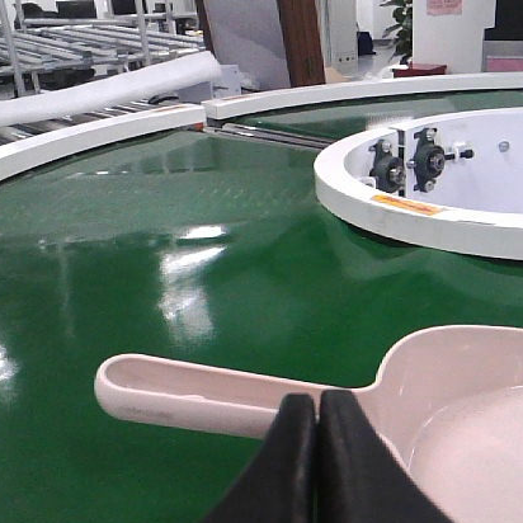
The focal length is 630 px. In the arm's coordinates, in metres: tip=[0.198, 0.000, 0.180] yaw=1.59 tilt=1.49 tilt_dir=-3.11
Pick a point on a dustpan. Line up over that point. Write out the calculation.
Dustpan: pixel (521, 443)
Spot straight below the gripper: below the picture
Gap right in the picture ≈ 0.106 m
Gap up in the picture ≈ 0.174 m
Picture right, in the arm's axes = (cos(yaw), sin(yaw)) = (cos(1.59), sin(1.59)) = (-0.019, 1.000)
Picture up, in the arm's axes = (-sin(yaw), cos(yaw)) = (-1.000, -0.019)
Move = gap right × picture right + gap up × picture up = 0.106 × (-0.019, 1.000) + 0.174 × (-1.000, -0.019) = (-0.176, 0.103) m
Target = tip + move = (0.198, 0.000) + (-0.176, 0.103) = (0.022, 0.103) m
Distance to move = √((-0.176)² + 0.103²) = 0.204 m
Lined up before the move (within 0.02 m)? 0.204 ≥ 0.02, so no
